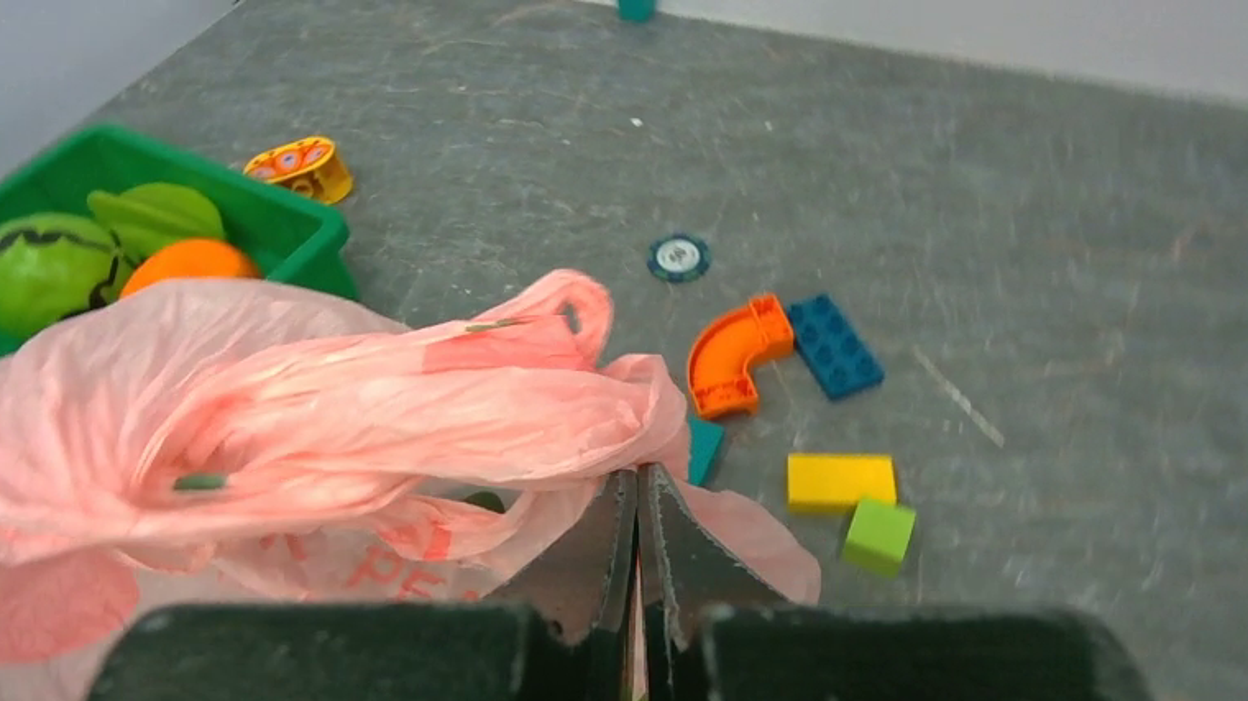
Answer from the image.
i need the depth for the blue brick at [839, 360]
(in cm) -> 38.2 cm, roughly.
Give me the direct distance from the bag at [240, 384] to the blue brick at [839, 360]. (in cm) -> Close to 29.7 cm.
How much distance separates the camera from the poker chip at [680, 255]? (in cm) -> 44.5 cm.
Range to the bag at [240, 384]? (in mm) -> Roughly 161 mm from the viewpoint.
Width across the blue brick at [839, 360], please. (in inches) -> Around 1.2 in across.
